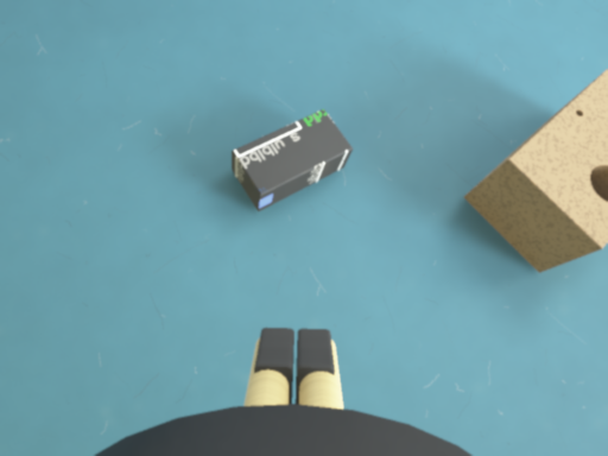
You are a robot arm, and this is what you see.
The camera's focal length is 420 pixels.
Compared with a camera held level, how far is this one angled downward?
~67°

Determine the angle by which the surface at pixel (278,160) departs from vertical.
~90°

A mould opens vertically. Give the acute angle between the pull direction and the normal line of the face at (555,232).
~90°

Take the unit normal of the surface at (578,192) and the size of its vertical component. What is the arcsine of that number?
~90°

